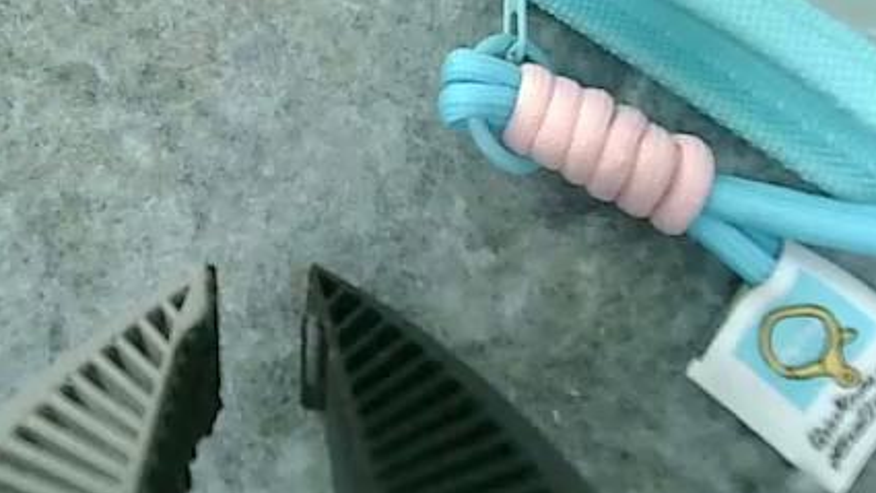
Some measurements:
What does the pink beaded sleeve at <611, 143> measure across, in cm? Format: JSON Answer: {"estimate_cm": 1.4}
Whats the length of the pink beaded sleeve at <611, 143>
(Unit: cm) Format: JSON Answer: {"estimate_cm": 3.2}
